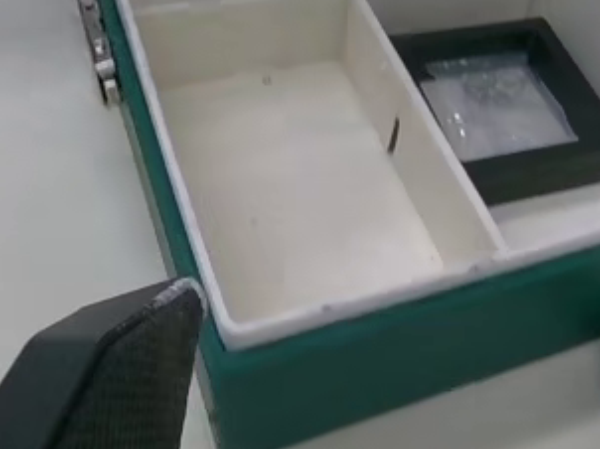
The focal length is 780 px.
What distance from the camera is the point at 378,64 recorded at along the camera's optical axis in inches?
10.54

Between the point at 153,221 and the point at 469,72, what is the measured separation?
5.10 inches

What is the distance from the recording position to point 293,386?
18.4 centimetres

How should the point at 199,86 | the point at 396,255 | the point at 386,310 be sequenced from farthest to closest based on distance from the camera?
the point at 199,86, the point at 396,255, the point at 386,310

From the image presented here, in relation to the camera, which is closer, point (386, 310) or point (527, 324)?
point (386, 310)

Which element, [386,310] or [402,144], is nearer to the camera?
[386,310]

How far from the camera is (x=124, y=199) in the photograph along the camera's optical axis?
26.4 centimetres

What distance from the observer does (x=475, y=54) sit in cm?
29.3

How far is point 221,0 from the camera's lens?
0.268 m

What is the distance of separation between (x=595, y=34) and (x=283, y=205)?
128mm

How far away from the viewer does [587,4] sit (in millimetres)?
272

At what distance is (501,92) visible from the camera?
0.942 ft

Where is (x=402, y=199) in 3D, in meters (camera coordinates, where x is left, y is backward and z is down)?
(-0.034, -0.261, -0.008)

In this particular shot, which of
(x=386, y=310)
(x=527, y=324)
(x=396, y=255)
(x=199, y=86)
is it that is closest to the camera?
(x=386, y=310)

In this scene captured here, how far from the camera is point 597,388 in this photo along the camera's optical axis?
228 millimetres

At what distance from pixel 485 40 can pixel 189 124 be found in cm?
11.3

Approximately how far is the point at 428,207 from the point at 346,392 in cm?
7.7

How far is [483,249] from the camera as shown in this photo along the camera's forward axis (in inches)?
8.74

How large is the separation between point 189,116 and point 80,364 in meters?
0.215

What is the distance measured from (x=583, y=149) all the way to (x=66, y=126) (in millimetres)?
176

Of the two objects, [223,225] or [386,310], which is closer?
[386,310]

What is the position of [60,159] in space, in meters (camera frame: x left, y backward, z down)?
(0.078, -0.272, -0.021)

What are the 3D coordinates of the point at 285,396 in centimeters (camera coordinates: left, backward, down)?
(0.3, -18.6, 4.1)
